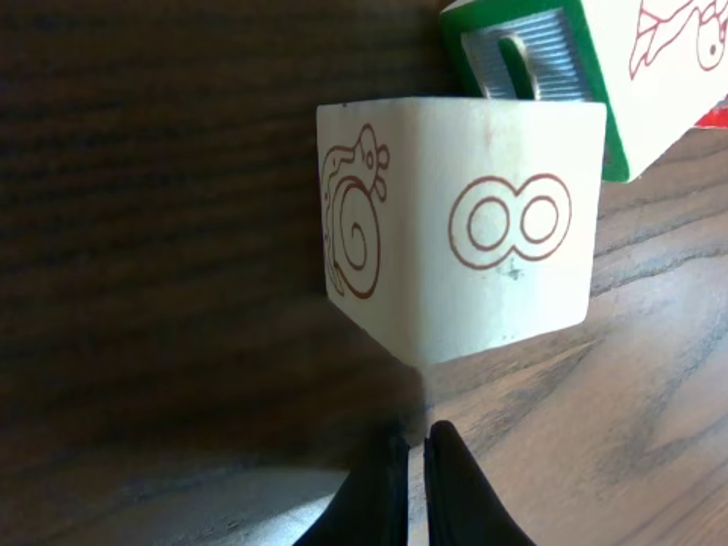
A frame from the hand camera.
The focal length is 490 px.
Query: How far from the camera would you say pixel (352, 208) is? I need it in mm. Answer in JSON.
Result: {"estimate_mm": 64}
Query: I'd like the distance from the camera to pixel (88, 272). I need it in mm. Answer in JSON.
Result: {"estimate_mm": 68}
Query: Where along the depth axis is pixel (266, 519), counting from the camera? I need it in mm. Answer in JSON.
Result: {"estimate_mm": 88}
Query: Please tell me the depth of pixel (78, 187) as seen from the camera. I need it in mm. Answer in JSON.
Result: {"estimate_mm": 65}
Query: Who's closer to the camera, pixel (718, 325) or pixel (413, 82)? Answer in JSON.
Result: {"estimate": "pixel (413, 82)"}
Query: What's the camera's distance to pixel (308, 387)? I need it in mm. Answer in JSON.
Result: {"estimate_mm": 85}
